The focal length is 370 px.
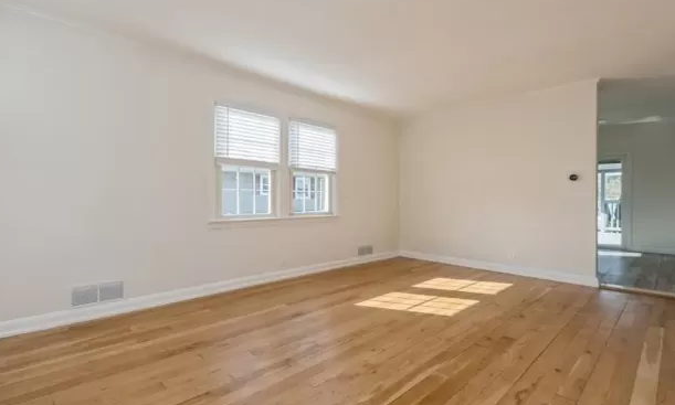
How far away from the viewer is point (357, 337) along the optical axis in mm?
2806

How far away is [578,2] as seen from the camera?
274 centimetres

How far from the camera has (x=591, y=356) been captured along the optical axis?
100 inches

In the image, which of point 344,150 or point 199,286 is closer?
point 199,286

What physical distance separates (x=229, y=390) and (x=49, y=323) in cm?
186

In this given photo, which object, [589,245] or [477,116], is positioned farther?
[477,116]

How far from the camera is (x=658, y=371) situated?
2367 millimetres

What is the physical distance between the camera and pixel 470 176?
18.9ft

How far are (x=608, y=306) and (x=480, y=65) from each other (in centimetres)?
271

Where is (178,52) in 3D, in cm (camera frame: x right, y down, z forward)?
(-156, -146, 354)

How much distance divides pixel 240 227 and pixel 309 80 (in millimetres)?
1927

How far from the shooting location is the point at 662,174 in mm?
7289

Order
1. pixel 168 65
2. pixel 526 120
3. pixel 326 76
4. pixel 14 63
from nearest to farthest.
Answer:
1. pixel 14 63
2. pixel 168 65
3. pixel 326 76
4. pixel 526 120

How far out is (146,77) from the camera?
11.0 feet

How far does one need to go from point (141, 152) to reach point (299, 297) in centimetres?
209

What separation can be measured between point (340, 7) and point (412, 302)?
2.74 m

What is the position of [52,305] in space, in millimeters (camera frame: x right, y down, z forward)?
(-2255, 812, 2840)

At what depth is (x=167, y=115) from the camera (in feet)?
11.6

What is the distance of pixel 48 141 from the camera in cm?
281

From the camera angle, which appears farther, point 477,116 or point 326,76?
point 477,116

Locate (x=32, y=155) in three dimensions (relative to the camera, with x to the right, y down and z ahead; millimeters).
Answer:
(-2345, -364, 2737)

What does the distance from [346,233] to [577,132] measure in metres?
3.23

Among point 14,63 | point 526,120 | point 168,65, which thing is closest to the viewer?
point 14,63
